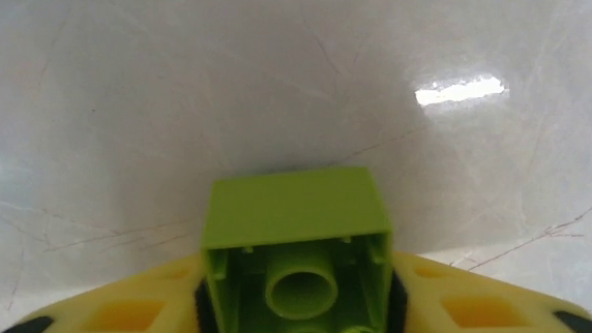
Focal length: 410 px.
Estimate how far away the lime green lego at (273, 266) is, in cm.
6.9
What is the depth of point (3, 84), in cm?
7.4
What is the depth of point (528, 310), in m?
0.062
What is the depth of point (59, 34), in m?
0.071
